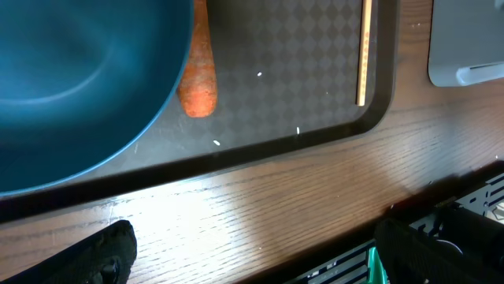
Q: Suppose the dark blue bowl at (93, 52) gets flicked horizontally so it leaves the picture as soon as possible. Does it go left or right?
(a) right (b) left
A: b
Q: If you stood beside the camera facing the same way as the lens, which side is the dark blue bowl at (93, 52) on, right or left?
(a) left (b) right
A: a
